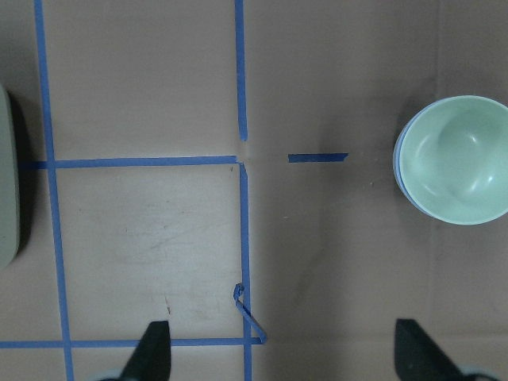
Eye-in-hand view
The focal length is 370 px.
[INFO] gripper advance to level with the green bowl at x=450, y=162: 11.5 inches
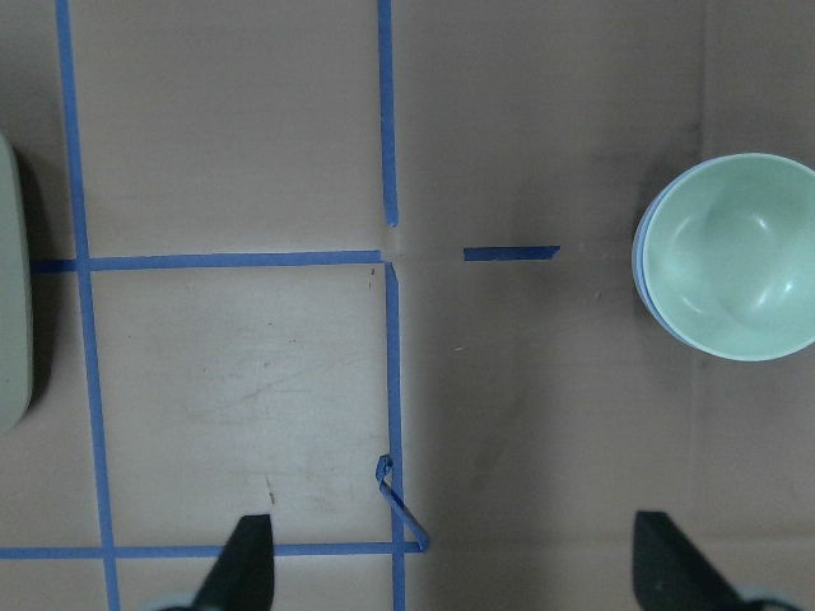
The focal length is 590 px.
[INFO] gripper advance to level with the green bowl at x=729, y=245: 11.4 inches
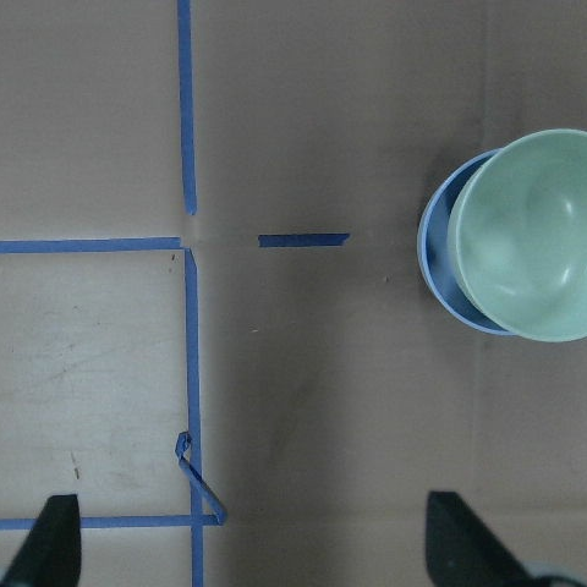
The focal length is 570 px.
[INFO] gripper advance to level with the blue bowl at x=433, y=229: 10.2 inches
